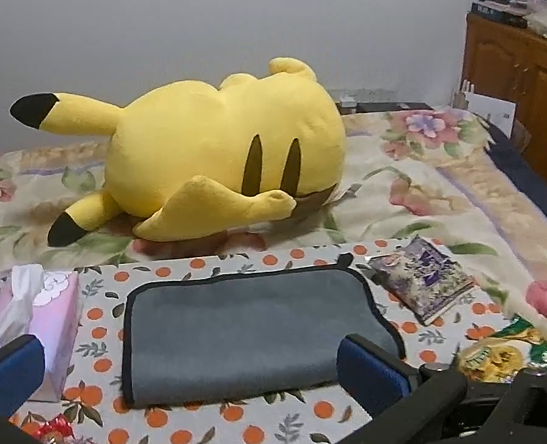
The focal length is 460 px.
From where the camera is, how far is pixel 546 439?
2.52 inches

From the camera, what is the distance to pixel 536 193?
35.06 inches

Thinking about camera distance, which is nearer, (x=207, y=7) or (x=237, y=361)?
(x=237, y=361)

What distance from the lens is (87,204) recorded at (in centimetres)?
69.4

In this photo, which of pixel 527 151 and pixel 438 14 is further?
pixel 438 14

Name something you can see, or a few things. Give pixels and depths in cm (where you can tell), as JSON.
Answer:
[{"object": "orange-dotted cloth", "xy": [190, 428], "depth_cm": 40.3}, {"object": "green-yellow packet", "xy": [508, 355], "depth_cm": 45.1}, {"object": "purple snack packet", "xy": [428, 278], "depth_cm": 57.7}, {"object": "grey towel", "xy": [245, 333], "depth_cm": 50.0}, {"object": "pink tissue box", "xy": [31, 330]}, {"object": "yellow plush toy", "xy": [220, 147], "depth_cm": 65.9}]

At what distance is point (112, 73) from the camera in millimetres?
1571

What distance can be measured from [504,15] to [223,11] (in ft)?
3.715

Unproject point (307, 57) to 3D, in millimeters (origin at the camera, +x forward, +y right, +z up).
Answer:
(1725, 151, 648)

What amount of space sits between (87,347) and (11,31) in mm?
1439

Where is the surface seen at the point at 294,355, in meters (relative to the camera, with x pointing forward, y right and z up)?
(0.471, 0.025, -0.141)

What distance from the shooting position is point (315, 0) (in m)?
1.605

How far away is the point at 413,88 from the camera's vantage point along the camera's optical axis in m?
1.897

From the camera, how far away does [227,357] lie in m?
0.464

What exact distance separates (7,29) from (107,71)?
1.408 ft

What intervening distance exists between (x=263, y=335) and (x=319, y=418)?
11.7 cm

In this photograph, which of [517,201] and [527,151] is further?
[527,151]

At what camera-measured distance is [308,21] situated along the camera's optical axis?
1.646 metres
